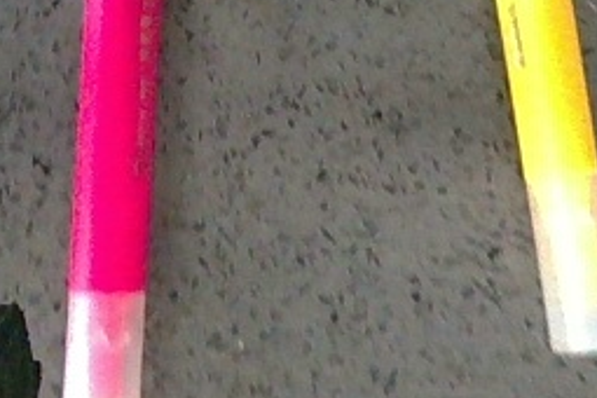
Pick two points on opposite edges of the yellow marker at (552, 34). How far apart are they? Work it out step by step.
Real span ≈ 1.5 cm
Endpoints: (504, 42), (578, 30)
Span in pixels = √((578 - 504)² + (42 - 30)²) = 75 px
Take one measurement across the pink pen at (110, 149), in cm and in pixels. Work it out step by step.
Real span ≈ 1.5 cm
Endpoints: (75, 148), (152, 152)
Span in pixels = √((152 - 75)² + (152 - 148)²) = 77 px
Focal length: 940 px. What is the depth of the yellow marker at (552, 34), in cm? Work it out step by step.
Depth = focal length × real span / span in pixels = 940 × 1.5 / 75 = 18.8 cm
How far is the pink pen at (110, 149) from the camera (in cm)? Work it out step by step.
Depth = focal length × real span / span in pixels = 940 × 1.5 / 77 = 18.3 cm
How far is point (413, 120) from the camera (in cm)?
19.2
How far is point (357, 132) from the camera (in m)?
0.192
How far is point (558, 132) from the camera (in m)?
0.181
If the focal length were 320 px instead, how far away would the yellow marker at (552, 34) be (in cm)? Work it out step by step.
Depth = focal length × real span / span in pixels = 320 × 1.5 / 75 = 6.4 cm
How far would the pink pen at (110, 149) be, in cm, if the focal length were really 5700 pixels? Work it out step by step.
Depth = focal length × real span / span in pixels = 5700 × 1.5 / 77 = 111.0 cm
